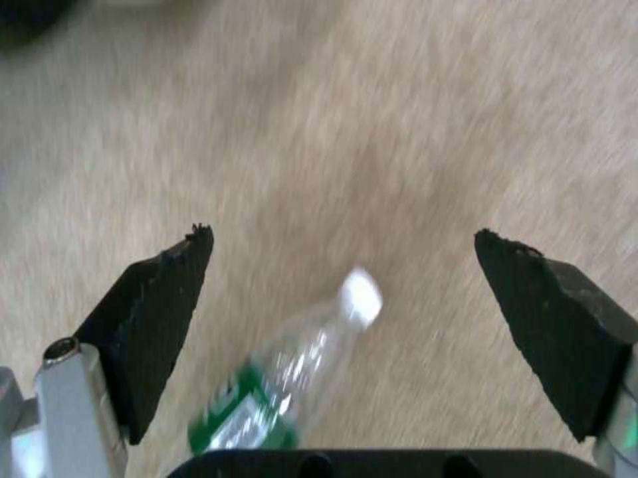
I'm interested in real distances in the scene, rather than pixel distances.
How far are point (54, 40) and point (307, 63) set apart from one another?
0.811ft

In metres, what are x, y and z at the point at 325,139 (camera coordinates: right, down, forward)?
(0.006, -0.068, 0.294)

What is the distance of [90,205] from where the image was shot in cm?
29.2

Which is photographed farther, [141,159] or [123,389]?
[141,159]

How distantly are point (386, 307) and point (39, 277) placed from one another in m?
0.30

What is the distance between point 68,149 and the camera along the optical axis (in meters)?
0.30

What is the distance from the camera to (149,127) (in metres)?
0.30

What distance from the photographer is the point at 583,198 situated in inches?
11.06

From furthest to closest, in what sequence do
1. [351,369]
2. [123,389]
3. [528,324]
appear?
[351,369]
[528,324]
[123,389]

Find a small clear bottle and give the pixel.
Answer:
(286, 384)

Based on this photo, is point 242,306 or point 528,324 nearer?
point 528,324

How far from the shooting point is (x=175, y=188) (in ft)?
0.96

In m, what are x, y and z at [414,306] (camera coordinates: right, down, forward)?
(0.080, 0.042, 0.273)

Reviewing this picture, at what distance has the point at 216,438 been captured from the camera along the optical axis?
0.20m

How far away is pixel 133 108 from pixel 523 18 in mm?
371

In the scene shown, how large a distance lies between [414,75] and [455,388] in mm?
210

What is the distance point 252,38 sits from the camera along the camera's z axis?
30.9 cm
